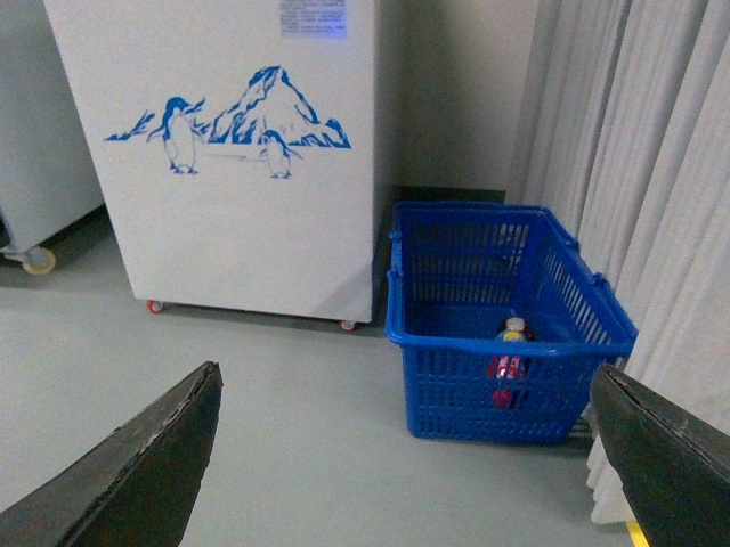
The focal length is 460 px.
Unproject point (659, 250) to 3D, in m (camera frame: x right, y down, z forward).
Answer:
(0.332, -0.033, 0.508)

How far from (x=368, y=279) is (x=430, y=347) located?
0.32 meters

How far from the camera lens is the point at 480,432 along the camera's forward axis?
72.9 cm

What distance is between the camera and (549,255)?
0.86 meters

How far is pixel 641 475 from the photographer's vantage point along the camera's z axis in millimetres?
85

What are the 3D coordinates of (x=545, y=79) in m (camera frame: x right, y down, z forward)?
(0.400, -0.444, 1.000)

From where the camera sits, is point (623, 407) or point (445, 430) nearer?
point (623, 407)

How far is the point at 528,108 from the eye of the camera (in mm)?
1074

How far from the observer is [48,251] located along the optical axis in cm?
120.0

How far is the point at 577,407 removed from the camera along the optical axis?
2.182ft

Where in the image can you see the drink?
[512,325]

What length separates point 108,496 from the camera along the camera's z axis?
6.5 centimetres

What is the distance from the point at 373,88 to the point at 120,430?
0.70 m

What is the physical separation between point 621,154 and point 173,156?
2.335 ft

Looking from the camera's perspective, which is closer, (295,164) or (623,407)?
(623,407)

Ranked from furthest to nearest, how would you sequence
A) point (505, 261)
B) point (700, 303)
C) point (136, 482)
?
point (505, 261) → point (700, 303) → point (136, 482)

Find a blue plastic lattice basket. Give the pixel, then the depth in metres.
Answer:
(451,393), 0.683 metres

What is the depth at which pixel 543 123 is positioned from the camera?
0.93m

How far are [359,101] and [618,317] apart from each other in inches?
19.28
